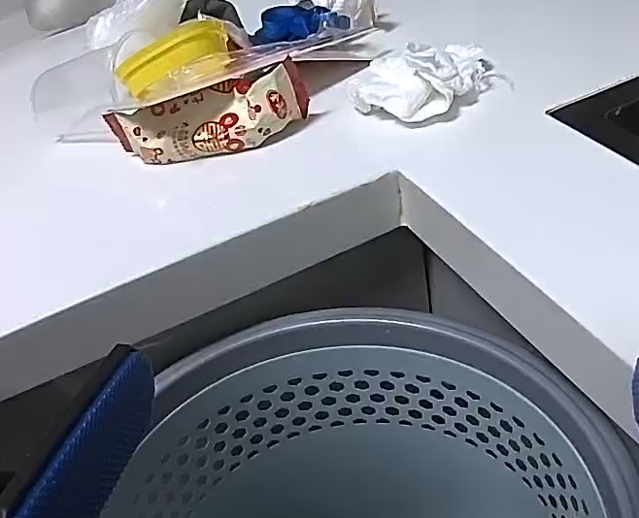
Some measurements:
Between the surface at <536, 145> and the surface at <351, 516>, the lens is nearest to the surface at <536, 145>.
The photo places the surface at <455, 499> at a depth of 37.2 cm.
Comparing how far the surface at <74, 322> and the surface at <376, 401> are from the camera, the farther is the surface at <376, 401>.
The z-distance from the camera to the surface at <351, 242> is 31.4 cm.
